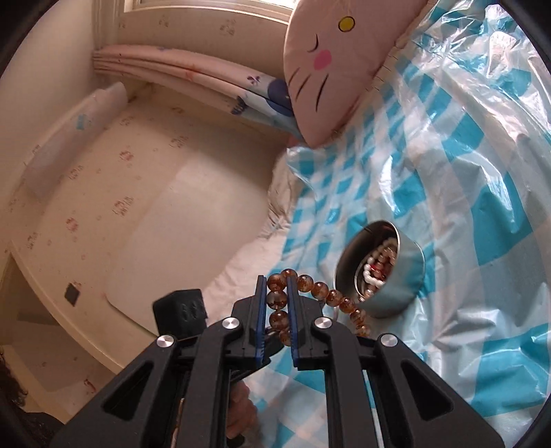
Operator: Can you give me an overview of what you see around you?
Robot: A round grey container lies on a shiny blue and white checked covering, with its open end facing me. Behind it is a pink pillow with a cat-like face, and a pale surface with a small printed pattern is off to the left.
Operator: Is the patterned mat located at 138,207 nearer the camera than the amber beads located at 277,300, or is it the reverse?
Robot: amber beads
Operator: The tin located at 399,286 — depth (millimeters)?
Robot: 165
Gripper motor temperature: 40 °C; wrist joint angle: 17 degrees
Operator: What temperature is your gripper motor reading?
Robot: My gripper motor is reading 40 °C.
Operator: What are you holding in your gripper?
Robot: I'm holding a string of shiny brown beads.
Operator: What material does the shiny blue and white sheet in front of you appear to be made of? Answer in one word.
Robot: Plastic
